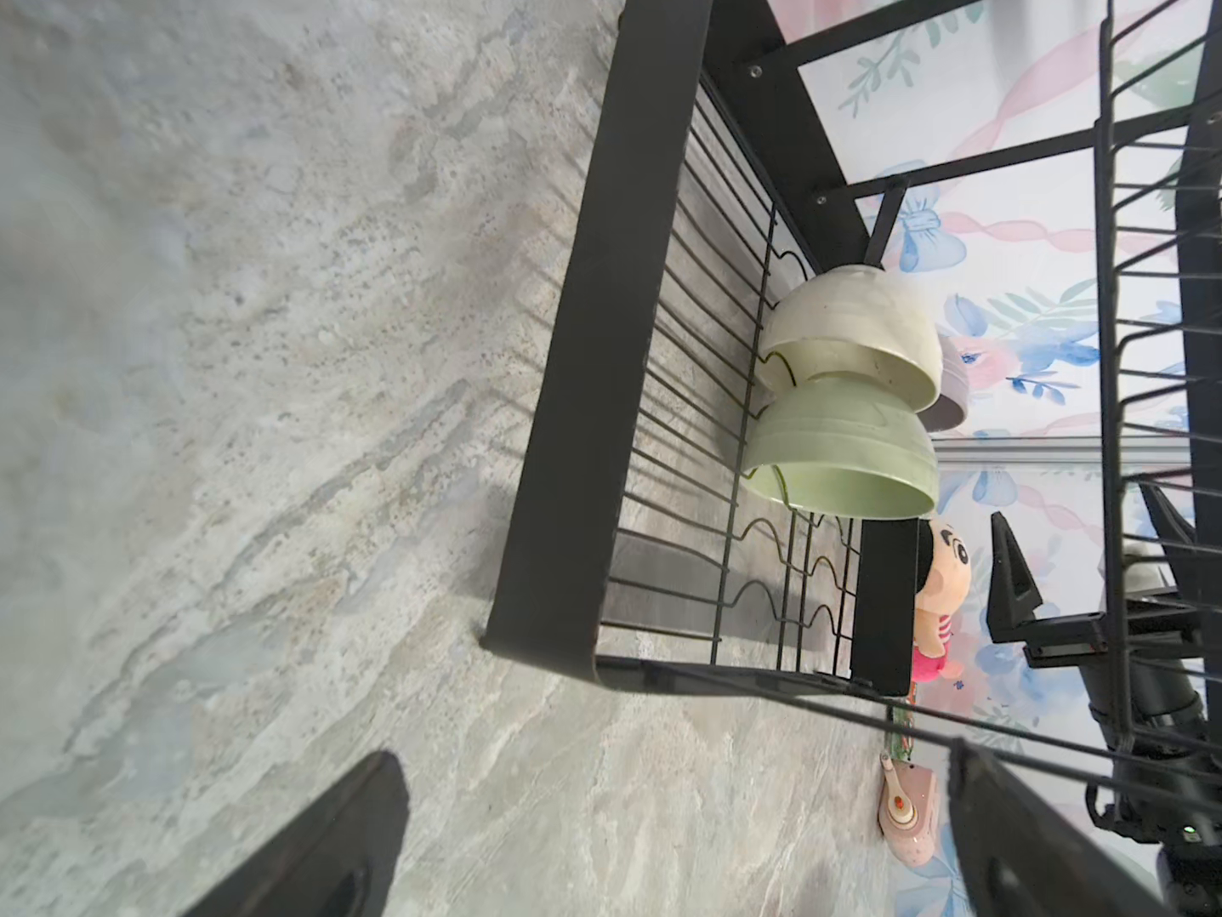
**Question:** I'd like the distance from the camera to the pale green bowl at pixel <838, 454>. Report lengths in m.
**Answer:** 0.287 m.

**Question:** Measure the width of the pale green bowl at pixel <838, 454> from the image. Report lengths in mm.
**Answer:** 97 mm.

